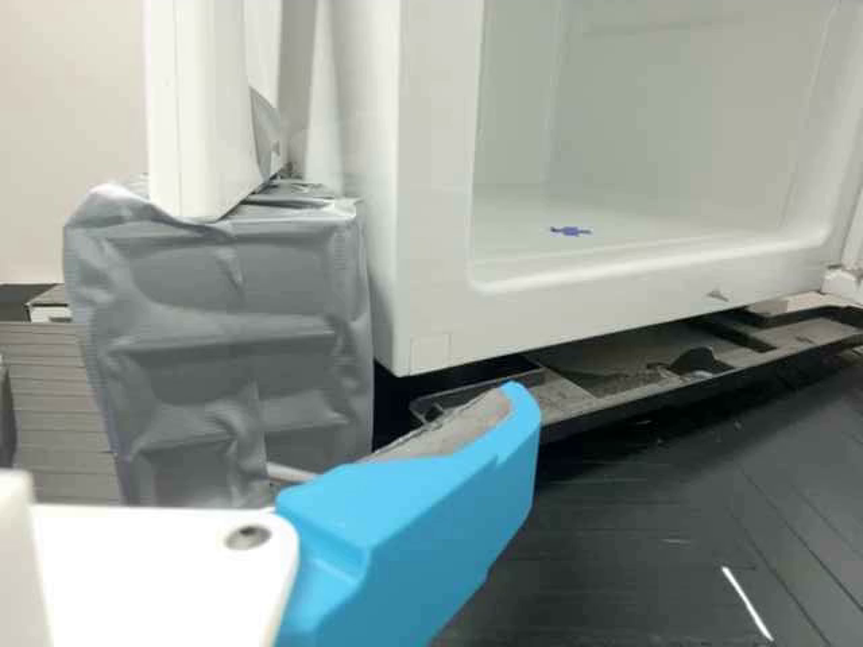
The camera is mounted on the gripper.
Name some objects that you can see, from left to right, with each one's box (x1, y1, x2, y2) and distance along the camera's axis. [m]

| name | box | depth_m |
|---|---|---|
| gray wrapped box | [65, 181, 372, 507] | 0.198 |
| white microwave | [245, 0, 863, 376] | 0.635 |

